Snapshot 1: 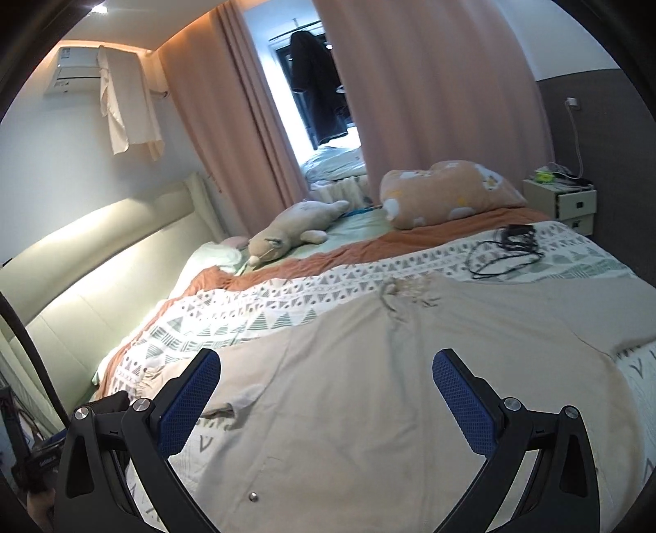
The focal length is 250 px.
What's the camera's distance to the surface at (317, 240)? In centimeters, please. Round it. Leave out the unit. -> 118
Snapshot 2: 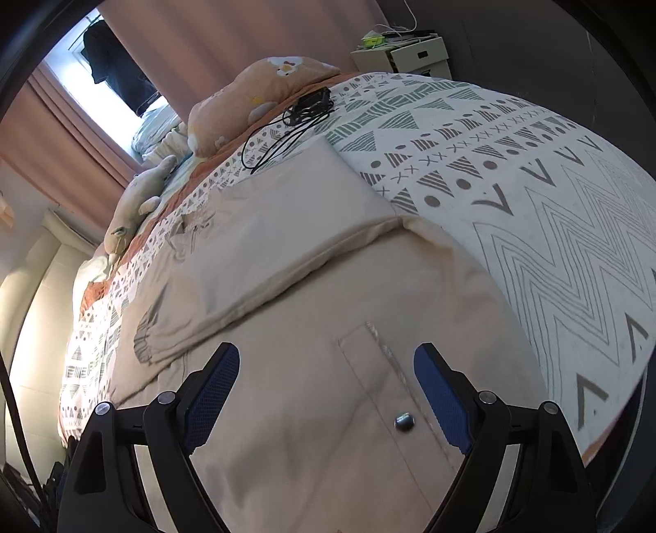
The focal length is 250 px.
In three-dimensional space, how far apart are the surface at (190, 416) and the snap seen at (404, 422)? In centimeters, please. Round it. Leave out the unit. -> 16
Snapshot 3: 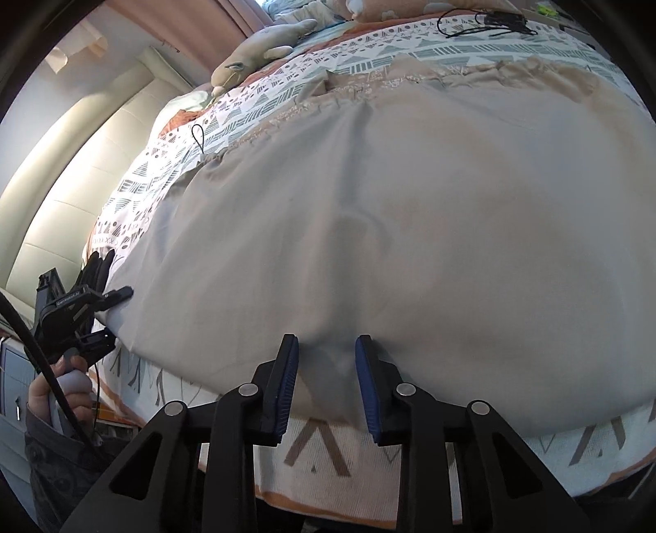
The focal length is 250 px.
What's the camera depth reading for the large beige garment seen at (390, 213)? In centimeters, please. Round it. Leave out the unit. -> 14
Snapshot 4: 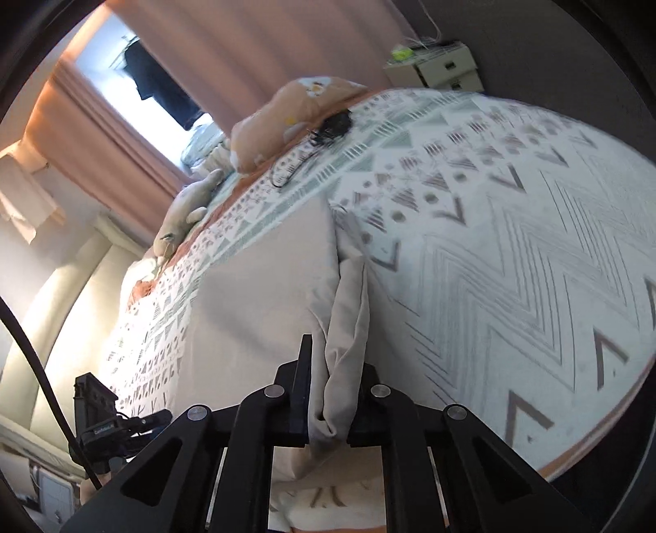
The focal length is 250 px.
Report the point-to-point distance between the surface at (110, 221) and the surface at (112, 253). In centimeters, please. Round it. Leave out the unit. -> 26
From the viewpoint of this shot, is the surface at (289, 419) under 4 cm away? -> no
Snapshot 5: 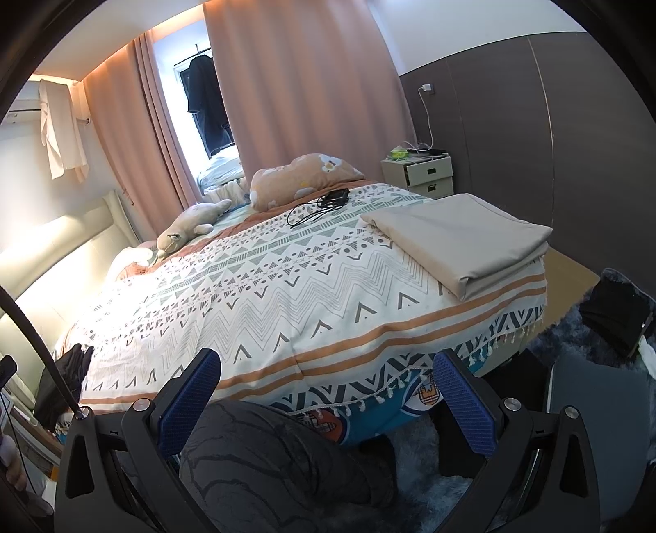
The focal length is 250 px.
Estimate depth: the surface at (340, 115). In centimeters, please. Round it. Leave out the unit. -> 165
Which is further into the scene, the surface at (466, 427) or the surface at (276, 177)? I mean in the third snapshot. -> surface at (276, 177)
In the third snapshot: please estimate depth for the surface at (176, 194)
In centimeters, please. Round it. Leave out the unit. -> 30
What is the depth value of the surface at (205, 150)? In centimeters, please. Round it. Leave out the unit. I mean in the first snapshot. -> 145
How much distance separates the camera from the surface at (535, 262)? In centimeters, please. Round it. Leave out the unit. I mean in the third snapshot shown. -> 10
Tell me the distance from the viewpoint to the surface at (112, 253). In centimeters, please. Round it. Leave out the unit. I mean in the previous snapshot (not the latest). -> 140
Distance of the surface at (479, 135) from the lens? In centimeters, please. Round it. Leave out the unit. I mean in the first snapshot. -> 110
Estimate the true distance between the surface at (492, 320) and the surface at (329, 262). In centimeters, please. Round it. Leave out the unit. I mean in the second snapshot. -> 18
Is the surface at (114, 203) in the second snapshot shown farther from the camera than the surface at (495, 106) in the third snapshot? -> yes
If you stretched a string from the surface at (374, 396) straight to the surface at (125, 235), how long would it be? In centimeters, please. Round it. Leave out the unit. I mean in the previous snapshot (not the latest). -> 212
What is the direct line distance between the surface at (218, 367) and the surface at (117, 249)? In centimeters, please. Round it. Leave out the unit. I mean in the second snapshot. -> 121
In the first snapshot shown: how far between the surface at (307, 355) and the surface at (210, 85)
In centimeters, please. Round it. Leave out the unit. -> 172
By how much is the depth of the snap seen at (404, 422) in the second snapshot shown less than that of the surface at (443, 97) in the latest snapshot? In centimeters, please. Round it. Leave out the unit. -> 118
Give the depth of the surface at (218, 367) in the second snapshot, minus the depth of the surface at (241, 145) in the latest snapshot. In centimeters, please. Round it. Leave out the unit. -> -149
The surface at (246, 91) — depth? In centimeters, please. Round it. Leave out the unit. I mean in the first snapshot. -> 122
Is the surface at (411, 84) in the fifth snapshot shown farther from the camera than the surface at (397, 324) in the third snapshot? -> yes
